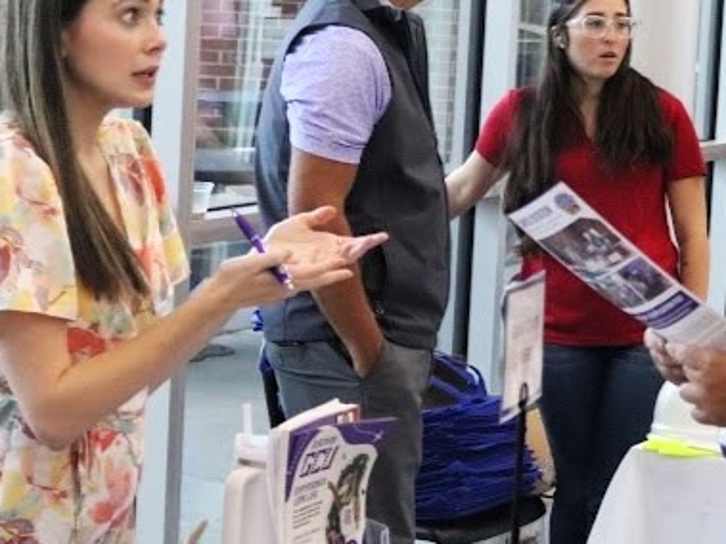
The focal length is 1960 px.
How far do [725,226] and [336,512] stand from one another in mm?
5588

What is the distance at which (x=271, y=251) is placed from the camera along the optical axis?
239 centimetres

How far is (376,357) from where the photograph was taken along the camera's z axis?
3.41 meters

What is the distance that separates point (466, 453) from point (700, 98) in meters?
4.03

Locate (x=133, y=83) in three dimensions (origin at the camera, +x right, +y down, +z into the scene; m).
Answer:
(-0.29, -0.24, 2.48)

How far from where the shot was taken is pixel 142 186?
256 cm

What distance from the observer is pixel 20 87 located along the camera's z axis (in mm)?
2408

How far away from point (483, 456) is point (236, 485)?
5.56 ft

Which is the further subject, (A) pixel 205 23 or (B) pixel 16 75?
(A) pixel 205 23

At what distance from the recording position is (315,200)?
332 cm

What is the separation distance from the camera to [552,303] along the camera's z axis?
418 cm

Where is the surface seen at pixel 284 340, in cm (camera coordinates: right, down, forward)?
(-14, 12, 349)

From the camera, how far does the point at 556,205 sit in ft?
6.42

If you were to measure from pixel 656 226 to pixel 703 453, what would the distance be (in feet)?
2.57

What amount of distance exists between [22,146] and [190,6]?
165cm

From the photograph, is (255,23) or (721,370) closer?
(721,370)

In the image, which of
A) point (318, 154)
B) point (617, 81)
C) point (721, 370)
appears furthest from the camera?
point (617, 81)

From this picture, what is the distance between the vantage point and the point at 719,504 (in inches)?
140

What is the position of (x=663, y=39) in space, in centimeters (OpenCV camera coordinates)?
(90, -70, 586)

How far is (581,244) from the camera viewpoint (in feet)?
6.53

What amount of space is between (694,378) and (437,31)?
3.49 meters

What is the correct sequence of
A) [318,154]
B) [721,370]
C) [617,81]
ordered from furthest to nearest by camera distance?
[617,81] > [318,154] > [721,370]
